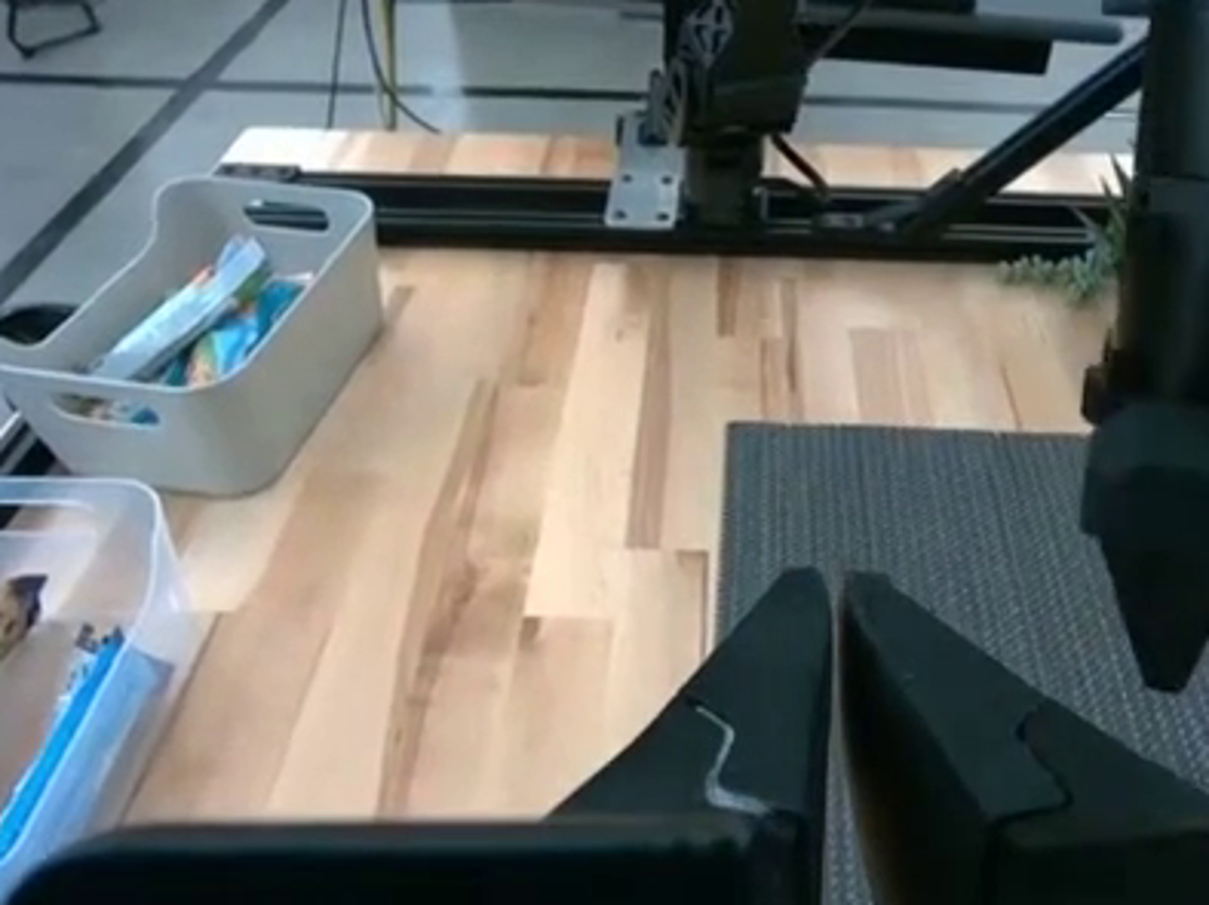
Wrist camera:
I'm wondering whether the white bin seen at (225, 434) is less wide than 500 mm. Yes.
